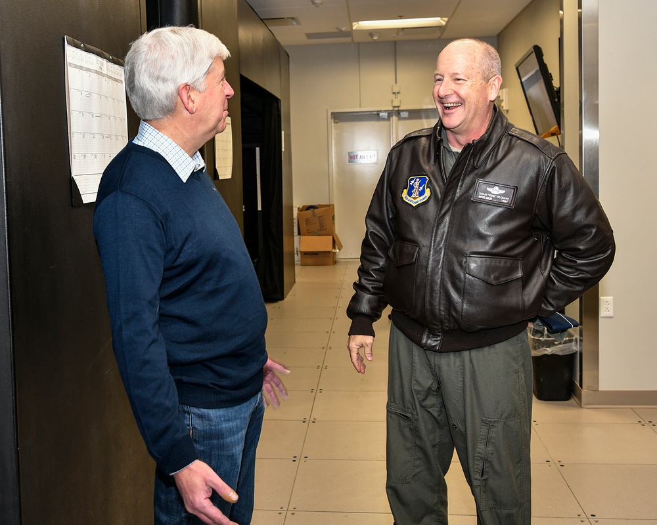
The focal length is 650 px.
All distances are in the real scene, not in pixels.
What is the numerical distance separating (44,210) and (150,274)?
1.62ft

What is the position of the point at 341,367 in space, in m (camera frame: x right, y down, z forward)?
(0.09, 0.77, 4.76)

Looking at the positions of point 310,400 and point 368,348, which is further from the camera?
point 310,400

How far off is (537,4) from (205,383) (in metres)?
6.84

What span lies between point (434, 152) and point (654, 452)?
7.14 feet

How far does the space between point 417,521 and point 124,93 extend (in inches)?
67.5

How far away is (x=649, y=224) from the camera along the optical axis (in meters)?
3.76

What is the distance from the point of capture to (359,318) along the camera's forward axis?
2.27 metres

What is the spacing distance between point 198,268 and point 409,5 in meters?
6.75

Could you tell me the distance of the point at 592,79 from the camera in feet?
12.0

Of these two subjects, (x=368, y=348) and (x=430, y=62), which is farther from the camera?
(x=430, y=62)

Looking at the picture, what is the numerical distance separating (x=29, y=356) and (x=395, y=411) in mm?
1147

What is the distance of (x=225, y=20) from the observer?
3.44 m

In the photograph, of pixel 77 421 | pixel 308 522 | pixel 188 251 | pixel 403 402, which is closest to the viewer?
pixel 188 251

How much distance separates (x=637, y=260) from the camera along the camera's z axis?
12.4 ft

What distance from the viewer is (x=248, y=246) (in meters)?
7.23

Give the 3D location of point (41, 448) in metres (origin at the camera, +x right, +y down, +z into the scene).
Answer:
(-0.70, 0.45, 1.58)

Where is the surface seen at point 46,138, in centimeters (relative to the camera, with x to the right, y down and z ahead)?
(-69, -31, 160)

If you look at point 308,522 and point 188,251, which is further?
point 308,522

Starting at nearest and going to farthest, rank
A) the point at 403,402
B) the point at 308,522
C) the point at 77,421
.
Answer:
the point at 77,421
the point at 403,402
the point at 308,522

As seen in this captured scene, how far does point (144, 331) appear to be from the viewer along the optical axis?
1.28 metres

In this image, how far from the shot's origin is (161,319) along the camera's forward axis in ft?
4.73

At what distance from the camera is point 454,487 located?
2891 mm
